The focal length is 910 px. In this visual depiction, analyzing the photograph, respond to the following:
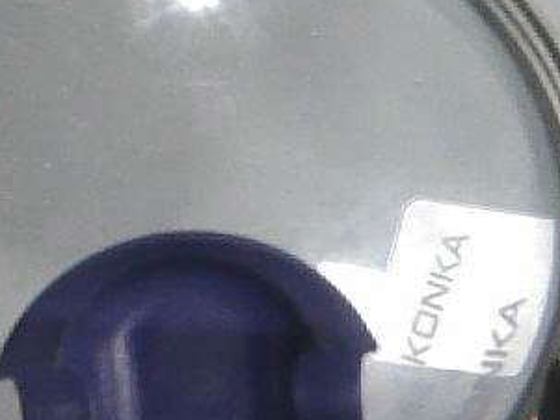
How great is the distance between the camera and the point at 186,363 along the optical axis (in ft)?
0.47

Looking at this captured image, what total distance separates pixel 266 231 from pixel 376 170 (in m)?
0.03

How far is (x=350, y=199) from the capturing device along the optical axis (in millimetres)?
193

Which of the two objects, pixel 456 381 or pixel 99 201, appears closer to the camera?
pixel 99 201

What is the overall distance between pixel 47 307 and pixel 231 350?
29mm

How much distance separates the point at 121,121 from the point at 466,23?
2.83 inches

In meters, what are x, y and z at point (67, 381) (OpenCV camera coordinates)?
(-0.032, 0.026, 0.138)

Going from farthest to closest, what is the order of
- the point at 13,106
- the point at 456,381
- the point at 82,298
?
the point at 456,381, the point at 13,106, the point at 82,298

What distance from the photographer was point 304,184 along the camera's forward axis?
191 millimetres

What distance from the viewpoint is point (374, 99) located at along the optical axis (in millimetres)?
187

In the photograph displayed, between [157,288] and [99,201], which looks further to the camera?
[99,201]

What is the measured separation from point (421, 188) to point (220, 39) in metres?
0.05

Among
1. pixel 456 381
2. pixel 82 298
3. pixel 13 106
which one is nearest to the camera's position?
pixel 82 298

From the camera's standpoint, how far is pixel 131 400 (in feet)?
0.47

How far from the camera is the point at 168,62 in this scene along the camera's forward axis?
0.592ft

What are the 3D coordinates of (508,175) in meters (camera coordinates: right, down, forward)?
(0.048, -0.007, 0.195)

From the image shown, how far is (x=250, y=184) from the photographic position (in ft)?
0.62

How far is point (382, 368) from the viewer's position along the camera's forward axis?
0.676ft

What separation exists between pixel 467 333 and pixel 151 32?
0.10 metres

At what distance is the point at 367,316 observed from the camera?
20.2cm

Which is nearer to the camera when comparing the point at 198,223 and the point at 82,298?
the point at 82,298

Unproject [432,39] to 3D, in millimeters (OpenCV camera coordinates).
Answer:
(31, -34, 185)

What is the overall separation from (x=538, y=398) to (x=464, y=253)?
0.128ft
